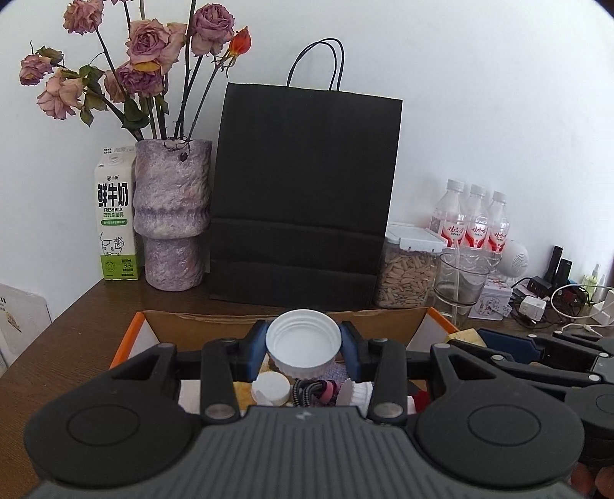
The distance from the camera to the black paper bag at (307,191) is 0.39 m.
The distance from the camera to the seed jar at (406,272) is 0.44 m.
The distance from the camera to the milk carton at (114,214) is 0.40 m.
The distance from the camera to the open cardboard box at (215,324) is 0.27 m.
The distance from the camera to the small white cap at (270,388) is 0.20 m.
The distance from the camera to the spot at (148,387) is 0.06 m.
